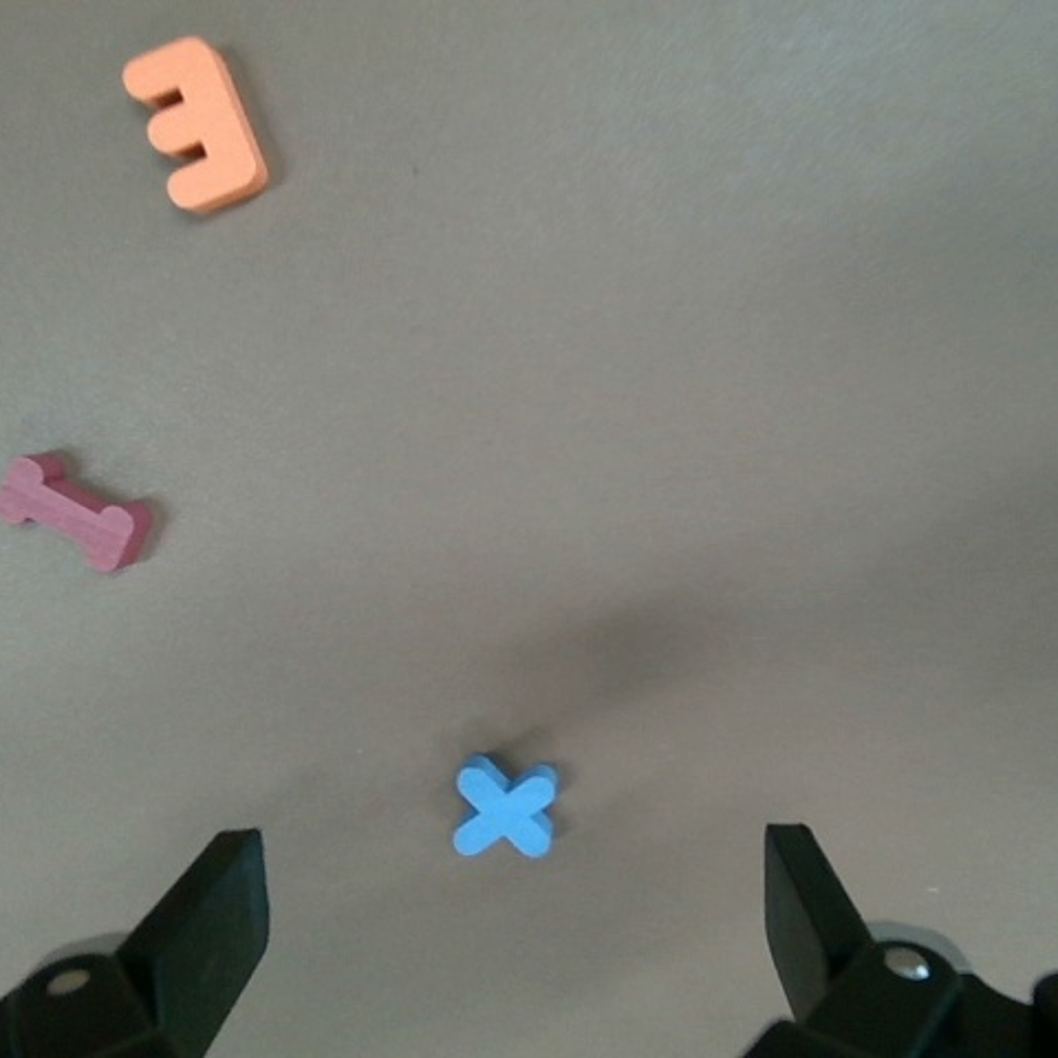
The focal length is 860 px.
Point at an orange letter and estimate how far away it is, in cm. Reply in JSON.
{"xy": [181, 78], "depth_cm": 18.0}
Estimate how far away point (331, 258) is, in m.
0.194
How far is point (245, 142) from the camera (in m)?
0.184
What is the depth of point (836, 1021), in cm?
9.2
